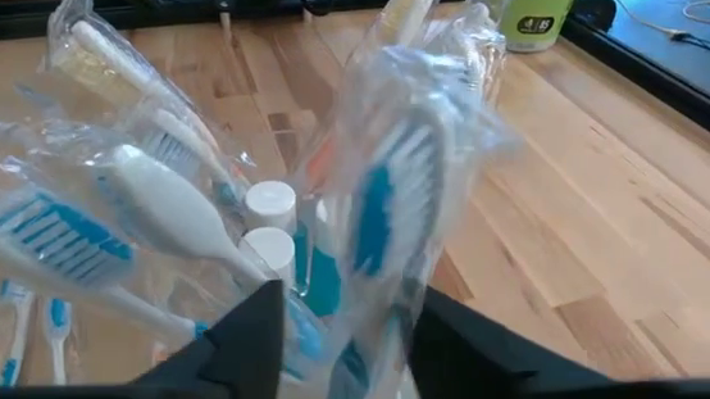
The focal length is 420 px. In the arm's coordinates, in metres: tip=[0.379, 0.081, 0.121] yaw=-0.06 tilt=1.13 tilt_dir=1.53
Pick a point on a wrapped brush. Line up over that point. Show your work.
Wrapped brush: at (383, 235)
Where the gripper would land: (348, 292)
Gap right in the image ~ 0.006 m
Gap up in the image ~ -0.005 m (as if seen from straight overhead; perspective puts the point's pixel above the landing spot)
Image right, in the arm's axes = (cos(yaw), sin(yaw)) = (cos(-0.06), sin(-0.06)) = (0.998, -0.060)
Image up, in the arm's axes = (-sin(yaw), cos(yaw)) = (0.060, 0.998)
Move = gap right * image right + gap up * image up = 0.006 * (0.998, -0.060) + (-0.005) * (0.060, 0.998) = (0.006, -0.005) m
Goal = tip + move = (0.379, 0.081) + (0.006, -0.005) = (0.385, 0.076) m
Length of the move = sqrt(0.006**2 + (-0.005)**2) = 0.008 m
Lined up already (within 0.02 m)? 0.008 < 0.02, so yes
